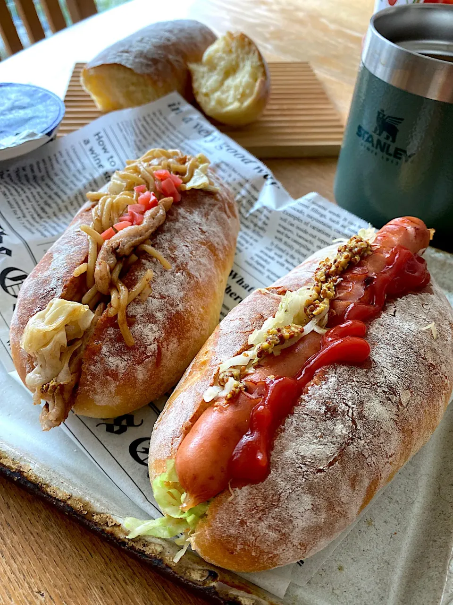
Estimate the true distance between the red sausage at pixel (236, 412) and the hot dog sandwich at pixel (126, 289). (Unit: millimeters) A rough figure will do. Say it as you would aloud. Eighty-one millimetres.
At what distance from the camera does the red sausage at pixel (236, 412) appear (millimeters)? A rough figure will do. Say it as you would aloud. Two hundred fifty-four millimetres.
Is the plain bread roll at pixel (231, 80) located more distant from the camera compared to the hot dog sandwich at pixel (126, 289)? Yes.
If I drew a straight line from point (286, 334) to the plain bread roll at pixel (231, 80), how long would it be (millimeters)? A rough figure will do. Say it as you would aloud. Two hundred fifty-four millimetres.
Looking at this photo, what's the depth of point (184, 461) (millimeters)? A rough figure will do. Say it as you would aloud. Two hundred fifty millimetres.
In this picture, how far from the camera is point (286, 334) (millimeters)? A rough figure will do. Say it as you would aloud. Two hundred seventy-two millimetres.
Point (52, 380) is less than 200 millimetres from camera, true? No.
